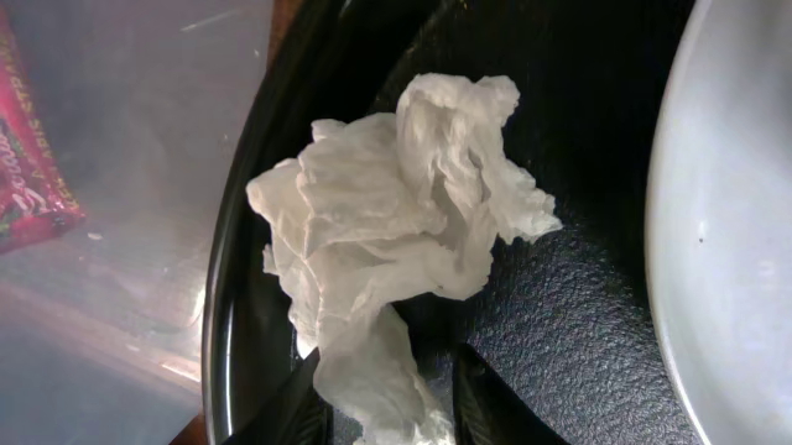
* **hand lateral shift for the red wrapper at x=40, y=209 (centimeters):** left by 12.8
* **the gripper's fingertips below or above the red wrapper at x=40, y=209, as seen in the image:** below
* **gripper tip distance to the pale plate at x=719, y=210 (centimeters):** 7.5
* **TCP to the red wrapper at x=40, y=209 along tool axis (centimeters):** 6.1
